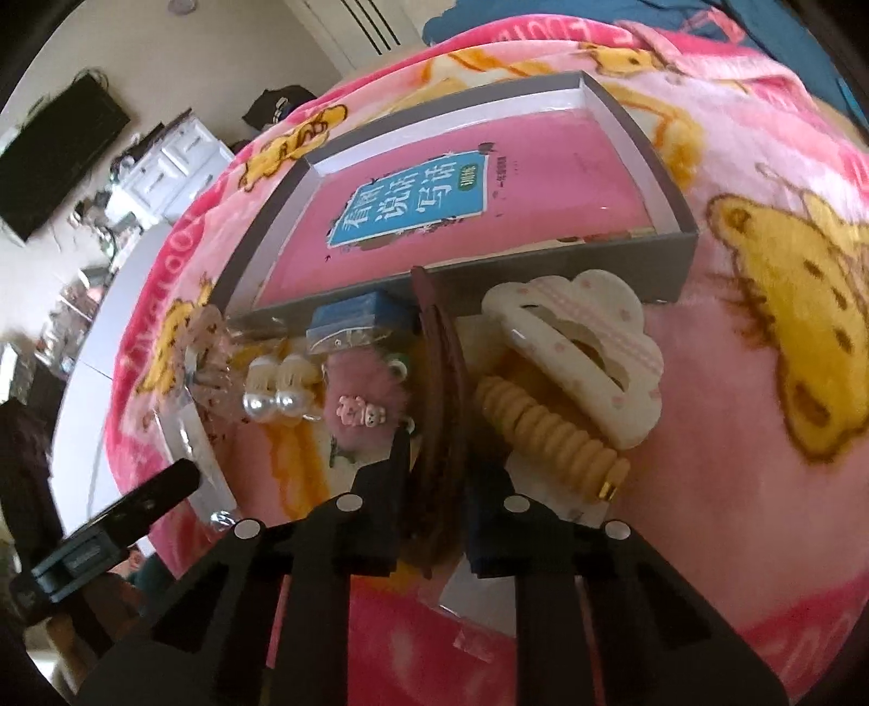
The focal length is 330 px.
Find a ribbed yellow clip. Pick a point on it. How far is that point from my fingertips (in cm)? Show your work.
Where the fingertips would meet: pixel (434, 448), depth ≈ 12.9 cm
Ribbed yellow clip: pixel (549, 434), depth ≈ 9.8 cm
Ahead = object depth − fingertip depth = 9.8 − 12.9 = -3.1 cm
Right of the fingertips ≈ 3.6 cm
Down from the fingertips ≈ -1.2 cm
Straight-line distance = √(ahead² + right² + down²) = √((-3.1)² + 3.6² + (-1.2)²) = 4.9 cm
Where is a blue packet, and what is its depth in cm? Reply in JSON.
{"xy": [353, 321], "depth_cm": 14.0}
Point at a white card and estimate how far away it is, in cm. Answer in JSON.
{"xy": [478, 603], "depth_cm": 8.6}
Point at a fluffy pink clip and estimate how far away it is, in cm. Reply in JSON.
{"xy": [360, 408], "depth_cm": 12.1}
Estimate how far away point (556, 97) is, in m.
0.214
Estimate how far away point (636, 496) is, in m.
0.092
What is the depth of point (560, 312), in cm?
11.2
